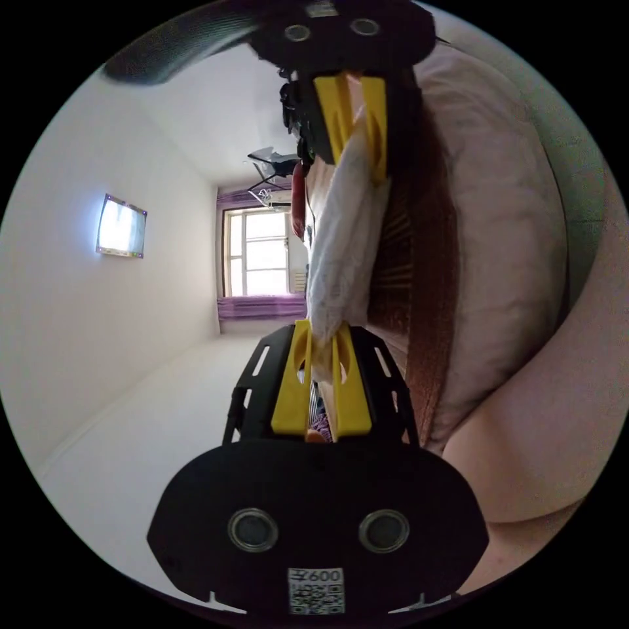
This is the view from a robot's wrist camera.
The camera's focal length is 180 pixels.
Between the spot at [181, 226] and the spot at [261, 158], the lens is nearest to the spot at [261, 158].
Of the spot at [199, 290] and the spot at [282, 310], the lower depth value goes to the spot at [199, 290].
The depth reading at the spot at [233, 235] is 557cm.
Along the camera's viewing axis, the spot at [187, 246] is 385cm out.
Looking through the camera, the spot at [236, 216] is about 542cm away.
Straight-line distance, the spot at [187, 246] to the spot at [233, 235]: 203cm.
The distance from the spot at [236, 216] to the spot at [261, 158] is 302cm.
